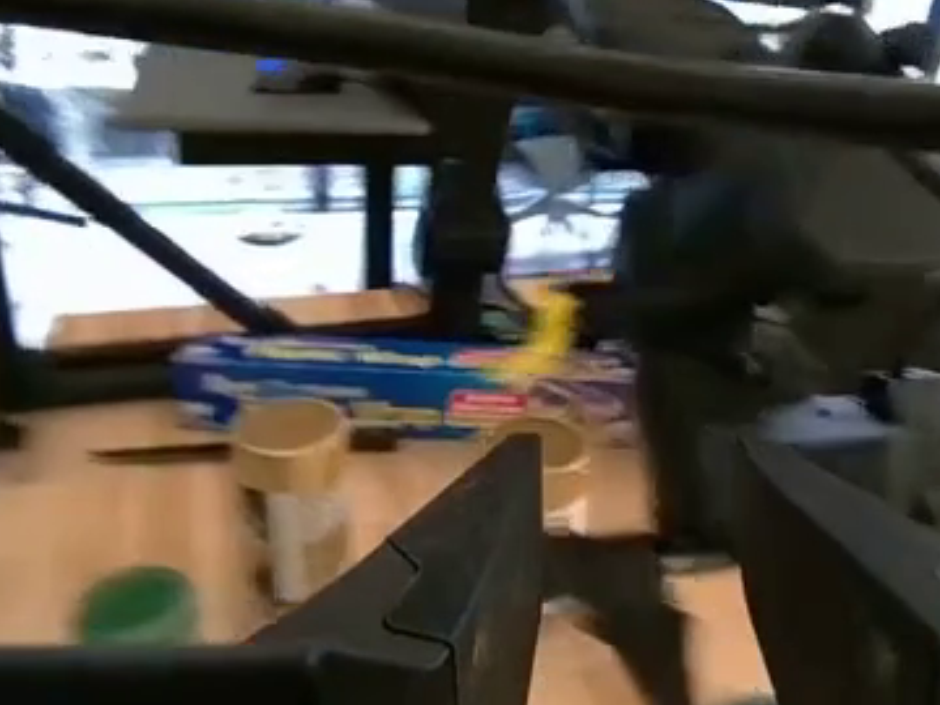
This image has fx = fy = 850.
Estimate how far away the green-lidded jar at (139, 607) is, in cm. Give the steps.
Real span ≈ 4.2 cm
Edge pixels: (82, 607), (197, 607)
Apparent span = 197 − 82 = 115 px
Depth = focal length × real span ÷ apparent span = 850 × 4.2 ÷ 115 = 31.0 cm
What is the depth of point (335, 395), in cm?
63.6
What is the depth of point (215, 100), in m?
1.110
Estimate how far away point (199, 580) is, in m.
0.495
